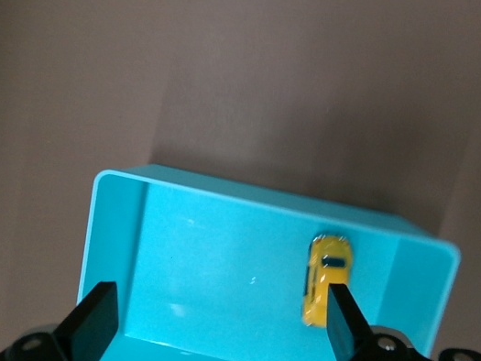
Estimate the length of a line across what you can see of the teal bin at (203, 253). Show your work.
True size ≈ 33.0 cm
Edges: (82, 268), (456, 268)
Size in the image = 456 − 82 = 374 px
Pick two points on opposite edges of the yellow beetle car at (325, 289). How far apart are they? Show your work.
True size ≈ 9.9 cm
Edges: (321, 326), (333, 236)
Size in the image = √((333 − 321)² + (326 − 236)²) = 91 px
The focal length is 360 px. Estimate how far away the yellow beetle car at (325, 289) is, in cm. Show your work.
Distance from the camera = focal length × true size ÷ size in the image = 360 × 9.9 ÷ 91 = 39.2 cm
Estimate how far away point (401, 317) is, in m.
0.363
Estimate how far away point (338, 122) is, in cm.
38.5
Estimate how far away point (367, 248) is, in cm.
40.2
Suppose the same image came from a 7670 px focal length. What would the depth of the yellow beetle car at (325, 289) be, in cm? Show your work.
Distance from the camera = focal length × true size ÷ size in the image = 7670 × 9.9 ÷ 91 = 834.4 cm
